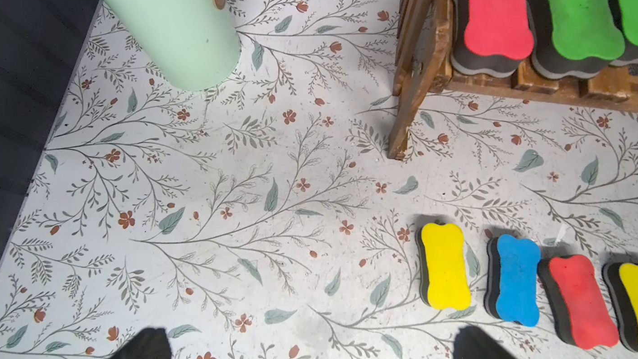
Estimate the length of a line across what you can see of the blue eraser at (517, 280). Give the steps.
Actual size ≈ 3.3 cm
Endpoints: (498, 280), (536, 281)
Size in the image = √((536 - 498)² + (281 - 280)²) = 38 px
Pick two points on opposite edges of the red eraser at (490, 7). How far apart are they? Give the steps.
Actual size ≈ 3.2 cm
Endpoints: (469, 7), (526, 7)
Size in the image = 526 - 469 = 57 px
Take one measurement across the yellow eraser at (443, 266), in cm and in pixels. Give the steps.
Actual size ≈ 3.5 cm
Endpoints: (426, 268), (465, 264)
Size in the image = √((465 - 426)² + (268 - 264)²) = 39 px
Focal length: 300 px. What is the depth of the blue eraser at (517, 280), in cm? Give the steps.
Depth = focal length · actual size / size in the image = 300 · 3.3 / 38 = 26.1 cm
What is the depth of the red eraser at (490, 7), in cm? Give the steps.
Depth = focal length · actual size / size in the image = 300 · 3.2 / 57 = 16.8 cm
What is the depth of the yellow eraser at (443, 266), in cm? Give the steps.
Depth = focal length · actual size / size in the image = 300 · 3.5 / 39 = 26.9 cm
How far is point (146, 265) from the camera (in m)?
0.32
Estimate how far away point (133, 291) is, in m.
0.31
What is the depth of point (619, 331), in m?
0.27
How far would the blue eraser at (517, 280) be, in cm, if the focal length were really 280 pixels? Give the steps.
Depth = focal length · actual size / size in the image = 280 · 3.3 / 38 = 24.3 cm
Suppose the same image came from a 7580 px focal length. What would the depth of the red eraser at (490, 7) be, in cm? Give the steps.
Depth = focal length · actual size / size in the image = 7580 · 3.2 / 57 = 425.5 cm
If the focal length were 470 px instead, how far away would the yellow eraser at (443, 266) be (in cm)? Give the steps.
Depth = focal length · actual size / size in the image = 470 · 3.5 / 39 = 42.2 cm
